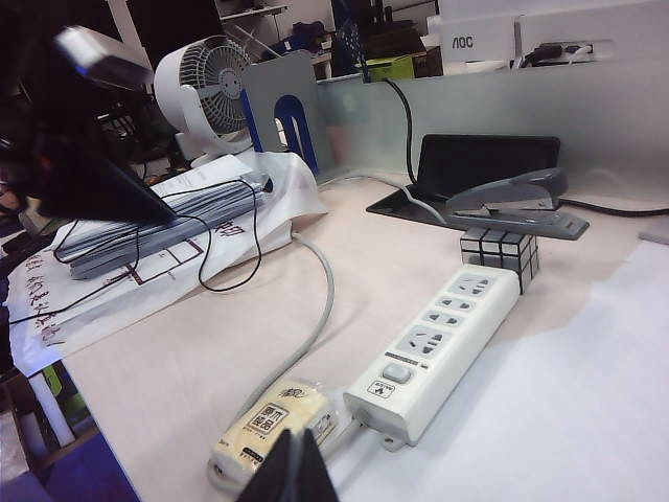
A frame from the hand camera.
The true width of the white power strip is 0.057 meters.
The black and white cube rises 0.057 meters from the table.
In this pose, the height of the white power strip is 0.038 meters.
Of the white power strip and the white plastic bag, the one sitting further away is the white plastic bag.
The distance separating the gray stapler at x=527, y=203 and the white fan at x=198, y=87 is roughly 0.781 meters.
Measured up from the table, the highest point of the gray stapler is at 0.110 meters.
